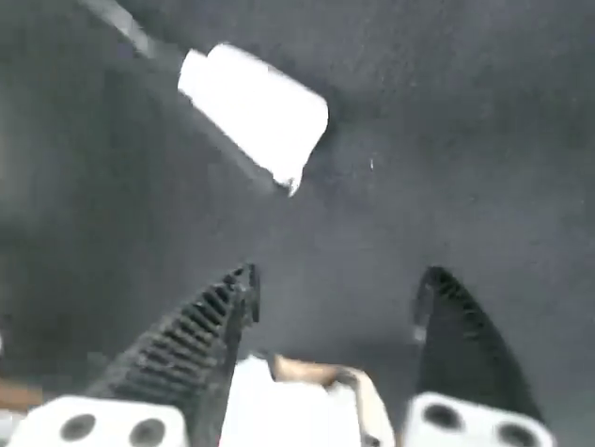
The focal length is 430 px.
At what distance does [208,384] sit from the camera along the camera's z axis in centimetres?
8.6

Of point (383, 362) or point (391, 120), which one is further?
point (383, 362)

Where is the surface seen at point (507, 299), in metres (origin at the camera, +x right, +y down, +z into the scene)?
(0.109, 0.040, 0.225)

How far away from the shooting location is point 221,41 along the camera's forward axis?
0.17 meters

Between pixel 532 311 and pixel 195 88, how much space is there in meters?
0.20

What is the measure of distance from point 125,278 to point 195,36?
0.424 feet

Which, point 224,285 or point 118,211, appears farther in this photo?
point 118,211

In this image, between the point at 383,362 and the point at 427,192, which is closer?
the point at 427,192

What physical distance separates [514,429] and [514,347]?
0.618 feet

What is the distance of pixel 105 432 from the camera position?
71 millimetres

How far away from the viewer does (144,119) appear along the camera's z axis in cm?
18.4

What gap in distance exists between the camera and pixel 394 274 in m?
0.22

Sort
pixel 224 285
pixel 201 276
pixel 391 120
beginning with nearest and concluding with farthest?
pixel 224 285 → pixel 391 120 → pixel 201 276

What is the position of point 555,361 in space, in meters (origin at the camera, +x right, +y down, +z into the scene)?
(0.146, 0.078, 0.245)

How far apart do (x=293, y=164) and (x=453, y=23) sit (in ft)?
0.27

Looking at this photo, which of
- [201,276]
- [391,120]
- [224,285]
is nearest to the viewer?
[224,285]

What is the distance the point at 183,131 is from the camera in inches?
7.30

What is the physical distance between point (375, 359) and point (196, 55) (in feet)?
0.61

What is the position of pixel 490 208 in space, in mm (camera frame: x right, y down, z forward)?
(89, -7, 199)

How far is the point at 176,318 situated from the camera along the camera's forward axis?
0.10m

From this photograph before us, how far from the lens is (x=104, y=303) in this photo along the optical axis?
0.24 m

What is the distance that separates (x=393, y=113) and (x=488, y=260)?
3.57 inches

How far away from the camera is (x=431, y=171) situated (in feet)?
0.63
